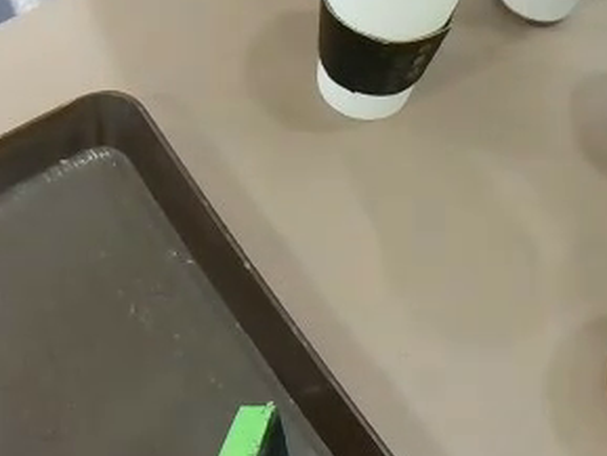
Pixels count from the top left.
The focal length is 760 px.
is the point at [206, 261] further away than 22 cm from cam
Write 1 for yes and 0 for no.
1
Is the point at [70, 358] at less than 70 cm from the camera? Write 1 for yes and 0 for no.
1
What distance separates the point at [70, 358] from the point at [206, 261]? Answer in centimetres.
approx. 9.0 cm
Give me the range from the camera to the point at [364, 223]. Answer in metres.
approx. 0.439 m
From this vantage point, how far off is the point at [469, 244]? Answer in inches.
approx. 17.3 in
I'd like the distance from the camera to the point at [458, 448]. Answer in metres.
approx. 0.391 m
